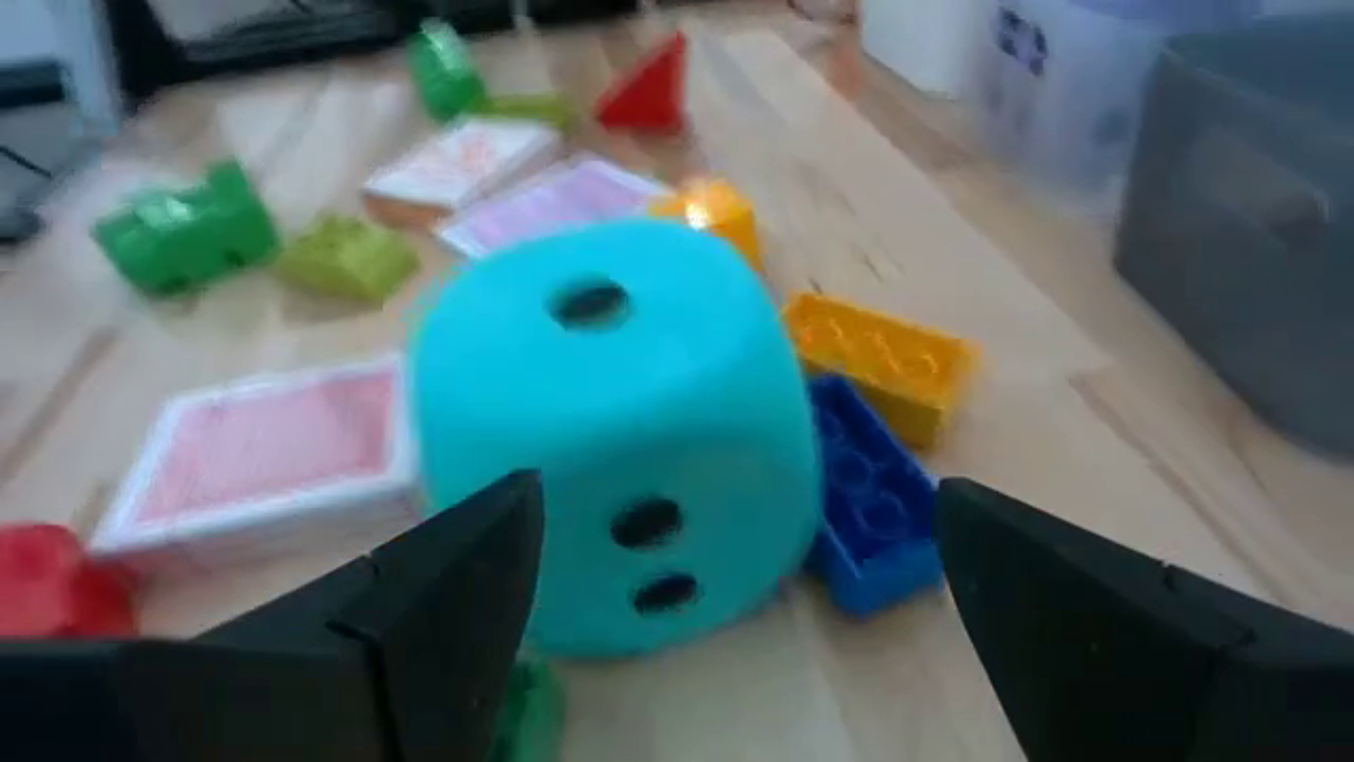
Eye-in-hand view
The 3D distance between the pink-backed card pack at (x=276, y=468) and the yellow brick at (x=910, y=367) comes to 19 cm.
Comparing the yellow brick at (x=910, y=367) and the blue brick at (x=876, y=557), the smaller distance from the camera belongs to the blue brick.
Along the camera's viewing axis, the pink-backed card pack at (x=276, y=468) is 21 cm out.
Width-wise, the cyan die comes in at 8 cm.
